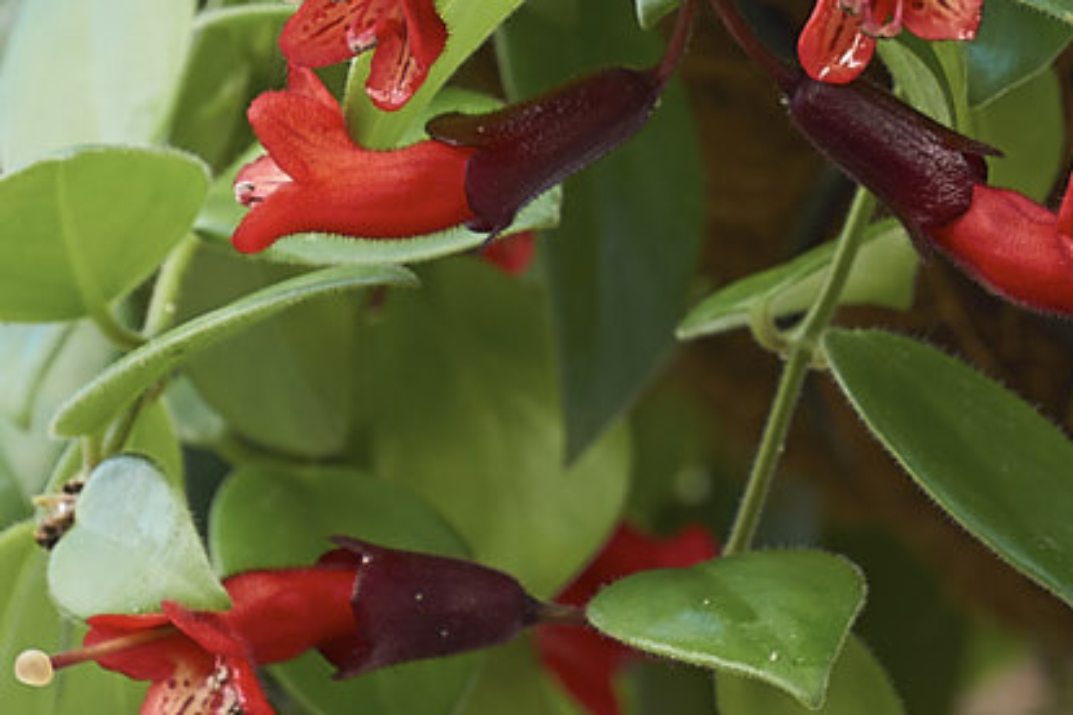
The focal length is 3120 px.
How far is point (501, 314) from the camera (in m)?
0.487
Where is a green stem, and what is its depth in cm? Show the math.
Position in the image: (796, 376)
Endpoints: (729, 555), (864, 192)
Apparent size = √((864 − 729)² + (555 − 192)²) = 387 px
Physical size ≈ 5.0 cm
Distance = focal length × physical size / apparent size = 3120 × 5.0 / 387 = 40.3 cm
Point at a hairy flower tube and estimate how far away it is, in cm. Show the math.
Position in the image: (281, 630)
Endpoints: (27, 682), (514, 584)
Apparent size = √((514 − 27)² + (682 − 584)²) = 497 px
Physical size ≈ 6.2 cm
Distance = focal length × physical size / apparent size = 3120 × 6.2 / 497 = 38.9 cm
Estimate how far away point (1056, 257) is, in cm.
35.1
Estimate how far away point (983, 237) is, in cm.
35.4
